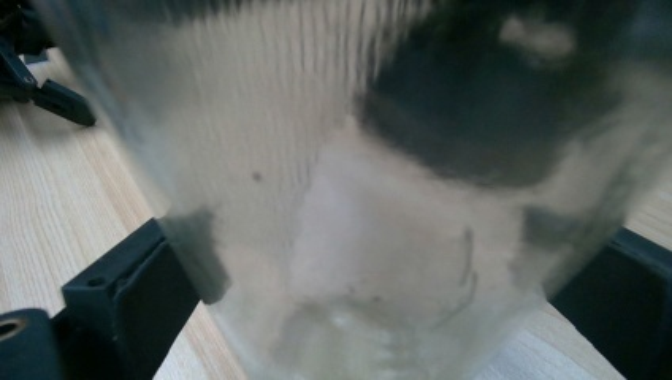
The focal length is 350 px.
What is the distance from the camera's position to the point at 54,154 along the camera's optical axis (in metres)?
0.262

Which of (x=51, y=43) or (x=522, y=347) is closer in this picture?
(x=522, y=347)

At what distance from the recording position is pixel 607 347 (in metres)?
0.067

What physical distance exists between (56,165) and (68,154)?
0.013m

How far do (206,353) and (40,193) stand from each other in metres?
0.175

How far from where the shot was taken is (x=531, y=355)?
6.42 inches

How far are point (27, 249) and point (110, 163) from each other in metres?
0.078

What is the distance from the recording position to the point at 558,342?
0.549 feet

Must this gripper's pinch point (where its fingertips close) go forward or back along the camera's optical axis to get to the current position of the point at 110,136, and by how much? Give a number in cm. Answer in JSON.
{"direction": "forward", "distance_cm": 16.6}

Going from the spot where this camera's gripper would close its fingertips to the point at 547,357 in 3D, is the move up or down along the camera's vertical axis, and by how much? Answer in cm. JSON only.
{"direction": "down", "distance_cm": 7.3}

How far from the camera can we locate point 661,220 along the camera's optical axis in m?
0.226

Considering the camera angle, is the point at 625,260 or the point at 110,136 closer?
the point at 625,260

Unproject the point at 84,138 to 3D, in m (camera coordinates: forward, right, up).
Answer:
(0.276, -0.202, 0.041)

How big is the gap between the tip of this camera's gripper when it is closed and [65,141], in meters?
0.279

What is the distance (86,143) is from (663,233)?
1.364 ft

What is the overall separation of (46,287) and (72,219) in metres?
0.049

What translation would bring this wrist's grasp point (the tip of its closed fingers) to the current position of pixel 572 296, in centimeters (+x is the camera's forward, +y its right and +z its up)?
(-3.9, 4.2, -1.7)

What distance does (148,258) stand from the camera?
6.4 centimetres

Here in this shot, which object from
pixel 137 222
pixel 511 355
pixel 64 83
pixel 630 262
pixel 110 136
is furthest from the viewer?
pixel 64 83

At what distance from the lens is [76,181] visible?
0.242 metres

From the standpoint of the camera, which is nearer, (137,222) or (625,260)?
(625,260)

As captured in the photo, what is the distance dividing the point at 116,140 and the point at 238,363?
21.2 cm

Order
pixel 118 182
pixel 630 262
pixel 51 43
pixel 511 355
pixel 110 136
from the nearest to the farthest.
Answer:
pixel 630 262
pixel 511 355
pixel 118 182
pixel 110 136
pixel 51 43

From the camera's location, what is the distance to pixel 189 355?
0.524 feet

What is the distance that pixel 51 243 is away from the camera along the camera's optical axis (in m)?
0.205

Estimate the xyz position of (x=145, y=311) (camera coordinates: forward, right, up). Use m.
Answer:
(0.062, -0.035, -0.022)

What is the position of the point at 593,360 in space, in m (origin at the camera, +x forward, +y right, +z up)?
(0.162, 0.122, -0.081)
